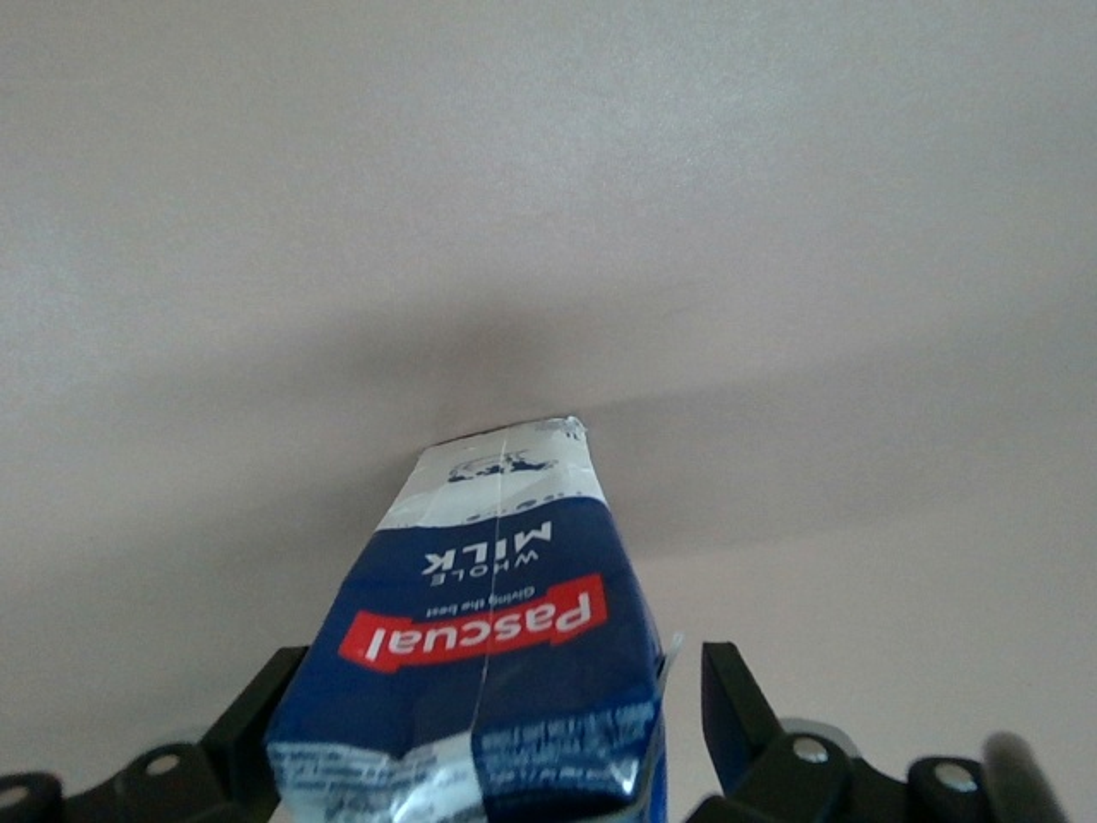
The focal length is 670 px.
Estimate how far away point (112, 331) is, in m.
0.278
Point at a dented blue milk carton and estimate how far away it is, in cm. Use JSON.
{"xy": [477, 681], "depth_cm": 11.6}
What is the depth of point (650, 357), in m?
0.286
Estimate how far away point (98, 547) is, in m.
0.303
